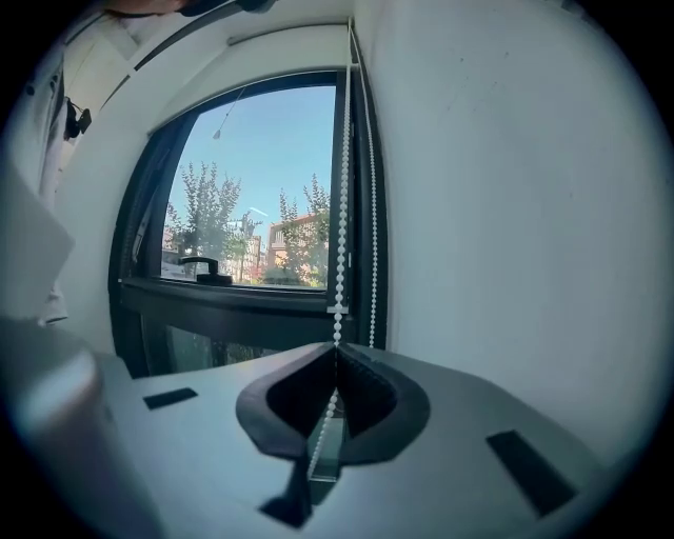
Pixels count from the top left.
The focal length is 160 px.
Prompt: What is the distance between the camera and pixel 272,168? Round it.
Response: It's 36 cm away.

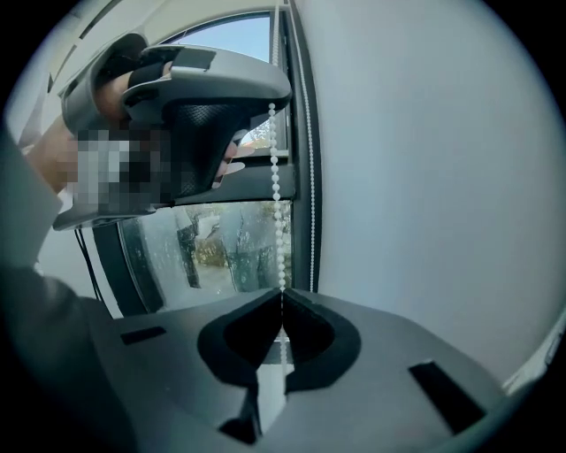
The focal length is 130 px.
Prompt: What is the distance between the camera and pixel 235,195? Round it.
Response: It's 25 cm away.

